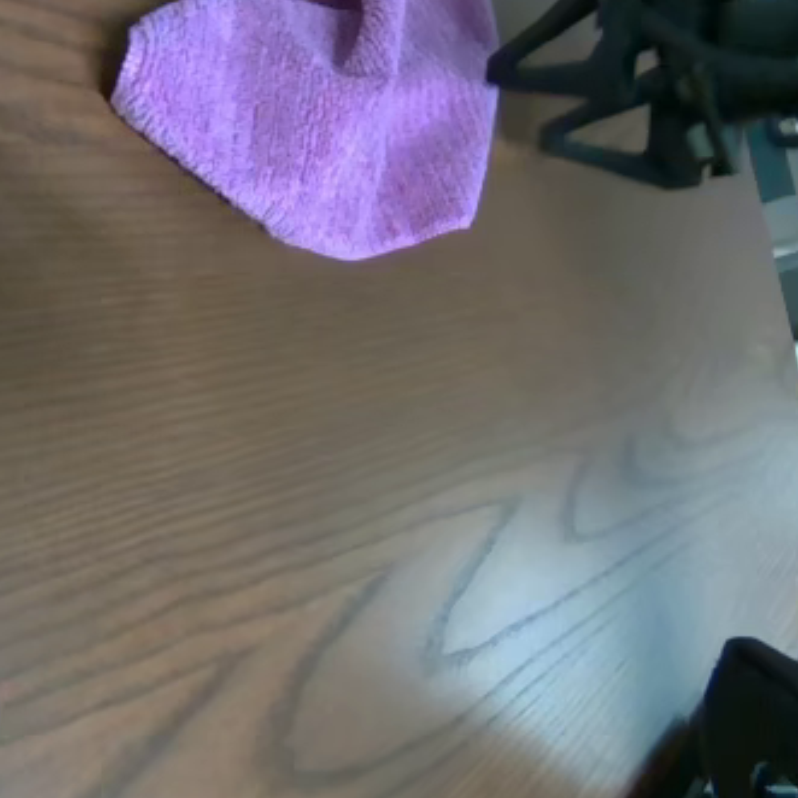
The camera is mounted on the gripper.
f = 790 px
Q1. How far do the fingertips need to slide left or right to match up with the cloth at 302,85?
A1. left by 15 mm

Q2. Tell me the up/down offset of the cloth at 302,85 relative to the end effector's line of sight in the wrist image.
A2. up by 47 mm

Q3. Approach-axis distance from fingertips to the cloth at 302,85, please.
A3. around 278 mm

